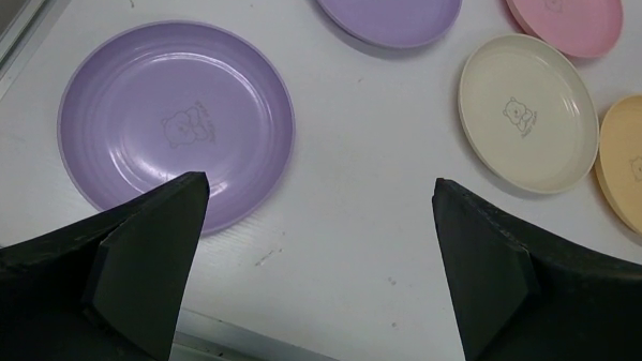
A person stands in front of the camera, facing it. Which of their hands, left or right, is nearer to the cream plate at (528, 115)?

Left

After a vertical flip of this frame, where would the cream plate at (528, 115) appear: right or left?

Right

